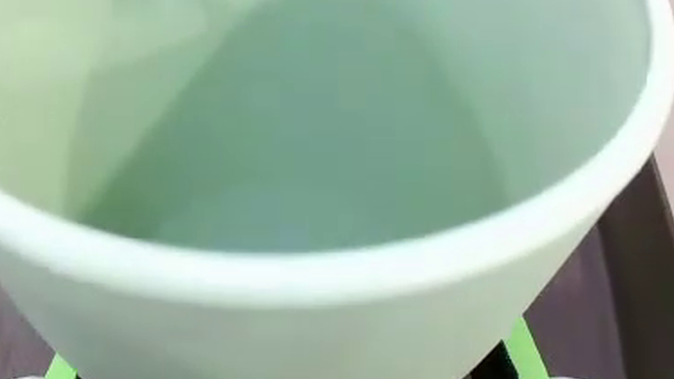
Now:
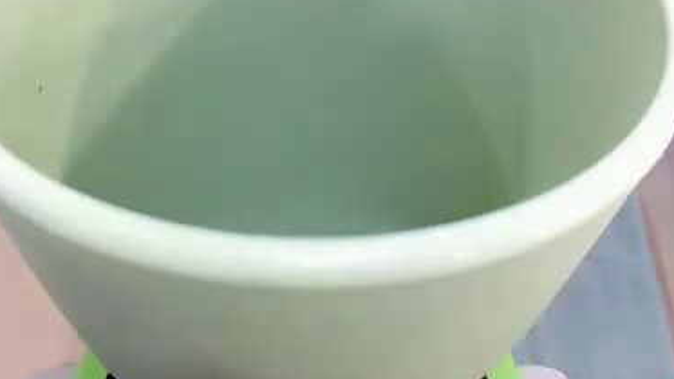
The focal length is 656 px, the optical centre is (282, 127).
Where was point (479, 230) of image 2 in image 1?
on the gripper
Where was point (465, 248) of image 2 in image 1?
on the gripper
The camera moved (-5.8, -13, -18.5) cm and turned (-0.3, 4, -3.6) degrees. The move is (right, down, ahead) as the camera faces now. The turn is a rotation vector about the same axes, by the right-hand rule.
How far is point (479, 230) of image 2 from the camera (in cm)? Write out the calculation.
In image 1: it moves with the camera, so can't triangulate
Depth by eye ≈ 4.8 cm
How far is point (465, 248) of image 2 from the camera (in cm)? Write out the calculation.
In image 1: it moves with the camera, so can't triangulate
Depth by eye ≈ 4.8 cm
